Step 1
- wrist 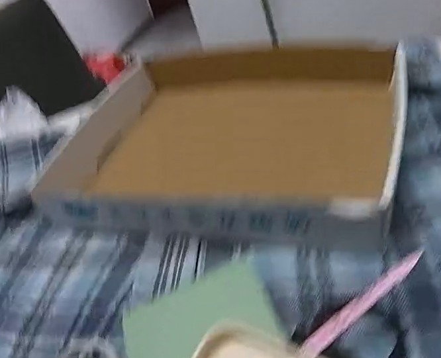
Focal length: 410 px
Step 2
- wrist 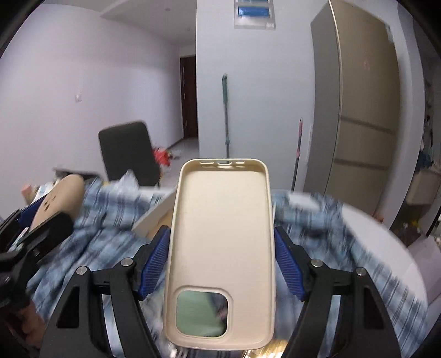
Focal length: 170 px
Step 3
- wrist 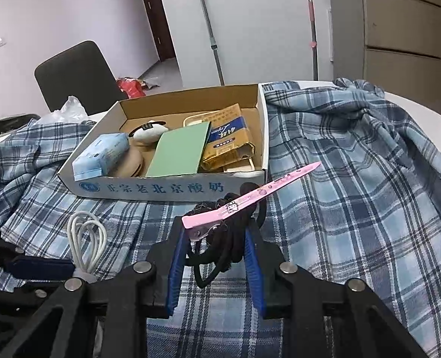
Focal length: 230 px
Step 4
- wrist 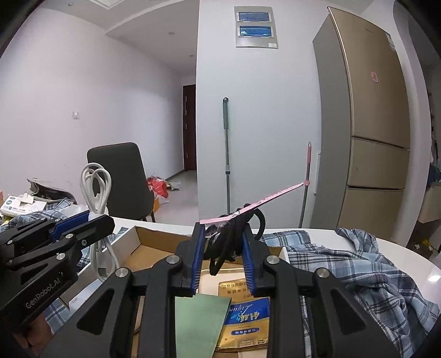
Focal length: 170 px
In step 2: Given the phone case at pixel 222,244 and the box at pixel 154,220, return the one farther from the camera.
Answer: The box.
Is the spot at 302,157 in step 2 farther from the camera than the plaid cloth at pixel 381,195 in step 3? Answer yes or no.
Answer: Yes.
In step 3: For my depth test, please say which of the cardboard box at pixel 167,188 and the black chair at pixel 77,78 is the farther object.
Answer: The black chair.
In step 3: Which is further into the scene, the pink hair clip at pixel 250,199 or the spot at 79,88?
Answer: The spot at 79,88.
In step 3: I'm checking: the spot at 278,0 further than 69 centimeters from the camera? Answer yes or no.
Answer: Yes.
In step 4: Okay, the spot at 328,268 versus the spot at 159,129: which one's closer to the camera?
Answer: The spot at 328,268.
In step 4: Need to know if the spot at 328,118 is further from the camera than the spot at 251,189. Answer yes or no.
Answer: No.
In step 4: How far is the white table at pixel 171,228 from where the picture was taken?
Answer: 34.3 centimeters.
